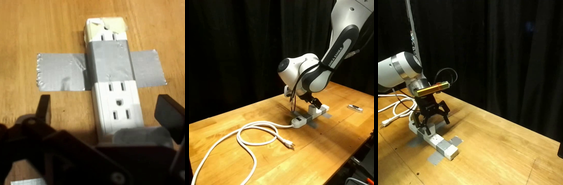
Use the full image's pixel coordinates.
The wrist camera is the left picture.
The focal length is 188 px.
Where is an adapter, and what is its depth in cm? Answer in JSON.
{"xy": [110, 98], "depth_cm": 19.2}
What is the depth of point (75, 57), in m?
0.234
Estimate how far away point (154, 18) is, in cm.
25.9
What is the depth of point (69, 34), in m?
0.243
